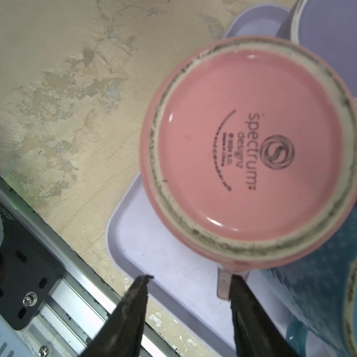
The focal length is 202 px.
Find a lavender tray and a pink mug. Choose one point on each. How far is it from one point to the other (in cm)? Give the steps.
Lavender tray: at (154, 247), depth ≈ 19.0 cm
Pink mug: at (250, 148), depth ≈ 7.5 cm
Difference in the image plane ≈ 9.2 cm
Depth difference = 19.0 - 7.5 = 11.5 cm
Total distance = √(difference in the image plane² + depth difference²) = √(9.2² + 11.5²) = 14.7 cm
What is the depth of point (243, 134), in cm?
7.6
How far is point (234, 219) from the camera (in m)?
0.073
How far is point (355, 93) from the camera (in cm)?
9.7
